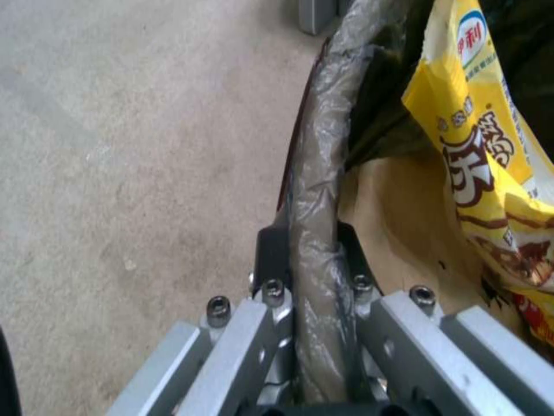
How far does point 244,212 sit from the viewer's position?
487mm

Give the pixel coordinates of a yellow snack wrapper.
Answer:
[479,144]

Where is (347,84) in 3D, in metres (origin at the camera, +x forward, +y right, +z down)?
(0.121, 0.031, -0.041)

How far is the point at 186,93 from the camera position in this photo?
24.20 inches

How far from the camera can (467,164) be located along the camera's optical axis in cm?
11.3

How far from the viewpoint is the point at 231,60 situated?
662 mm

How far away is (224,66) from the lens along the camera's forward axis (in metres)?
0.654

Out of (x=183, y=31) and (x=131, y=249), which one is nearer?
(x=131, y=249)

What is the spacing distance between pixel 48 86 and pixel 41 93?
0.018 meters

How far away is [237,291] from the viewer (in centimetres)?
42.9

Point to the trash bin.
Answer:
(314, 167)

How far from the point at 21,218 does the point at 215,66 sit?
1.424ft

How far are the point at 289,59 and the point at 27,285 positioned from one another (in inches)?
23.37

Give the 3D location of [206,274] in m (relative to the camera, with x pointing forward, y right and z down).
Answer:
(0.440, -0.108, 0.075)

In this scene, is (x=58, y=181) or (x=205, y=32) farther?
(x=205, y=32)

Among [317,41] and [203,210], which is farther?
[317,41]

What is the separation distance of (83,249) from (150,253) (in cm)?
11.4

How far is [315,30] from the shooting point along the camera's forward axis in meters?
0.692

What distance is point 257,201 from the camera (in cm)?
49.8
